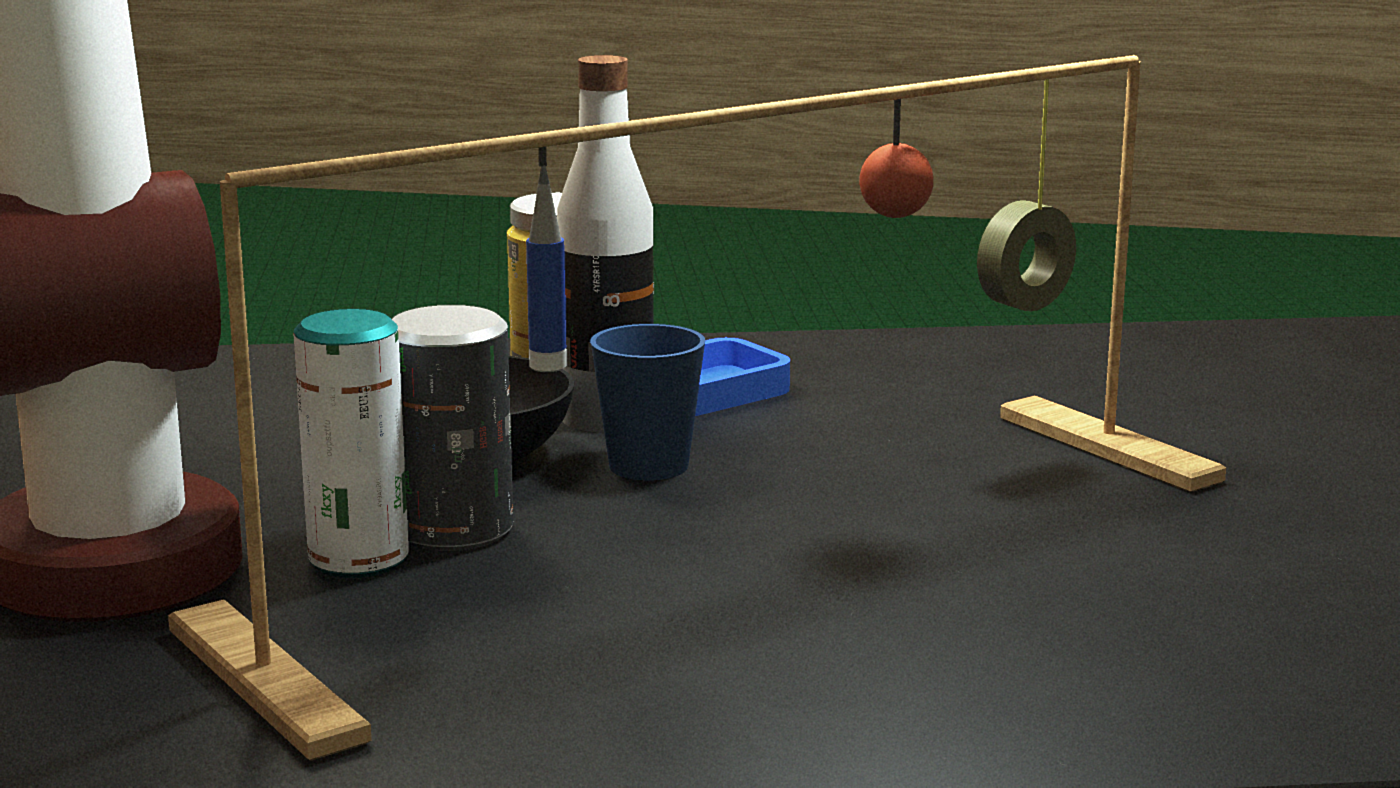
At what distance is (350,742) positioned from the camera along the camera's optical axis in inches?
34.94

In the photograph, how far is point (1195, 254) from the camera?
4.434 meters

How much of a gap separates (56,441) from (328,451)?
13.4cm

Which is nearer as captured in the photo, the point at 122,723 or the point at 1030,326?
the point at 122,723

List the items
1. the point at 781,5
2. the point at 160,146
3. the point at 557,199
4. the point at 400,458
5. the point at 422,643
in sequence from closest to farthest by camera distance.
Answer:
the point at 422,643 < the point at 400,458 < the point at 557,199 < the point at 781,5 < the point at 160,146

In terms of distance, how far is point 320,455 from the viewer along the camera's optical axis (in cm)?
104.4

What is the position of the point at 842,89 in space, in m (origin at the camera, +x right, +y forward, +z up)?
(0.331, 4.718, 0.707)

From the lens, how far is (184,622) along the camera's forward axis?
0.986 m

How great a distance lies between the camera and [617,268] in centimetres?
125.1

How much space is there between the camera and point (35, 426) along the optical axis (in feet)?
3.333

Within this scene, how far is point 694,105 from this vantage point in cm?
479.6

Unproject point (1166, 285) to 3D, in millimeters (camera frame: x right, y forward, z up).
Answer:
(963, 4192, 224)

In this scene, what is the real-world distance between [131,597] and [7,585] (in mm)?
63

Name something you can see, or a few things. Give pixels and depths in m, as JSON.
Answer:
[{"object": "bottle", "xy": [603, 235], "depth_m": 1.244}, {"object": "marker", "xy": [546, 284], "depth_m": 0.971}]

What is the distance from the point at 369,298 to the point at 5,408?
2778mm

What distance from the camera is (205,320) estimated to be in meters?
1.009

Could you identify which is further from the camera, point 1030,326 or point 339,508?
point 1030,326

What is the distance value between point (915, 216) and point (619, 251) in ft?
11.736
